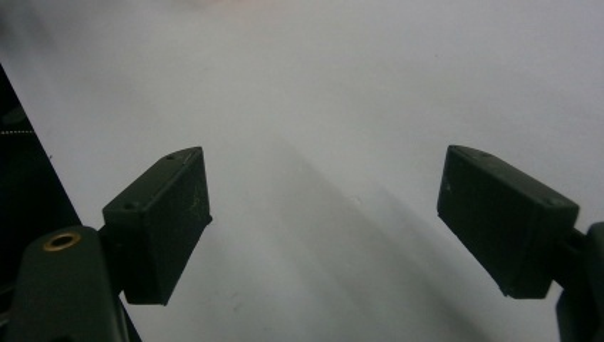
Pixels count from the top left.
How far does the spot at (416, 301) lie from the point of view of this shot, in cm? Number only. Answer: 11.0
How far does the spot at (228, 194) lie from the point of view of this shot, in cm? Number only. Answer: 14.6
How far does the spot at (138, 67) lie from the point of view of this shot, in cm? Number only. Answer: 20.1
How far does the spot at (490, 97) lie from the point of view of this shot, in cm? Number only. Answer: 14.1
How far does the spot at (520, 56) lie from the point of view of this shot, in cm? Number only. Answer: 14.8
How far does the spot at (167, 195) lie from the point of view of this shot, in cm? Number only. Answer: 7.4
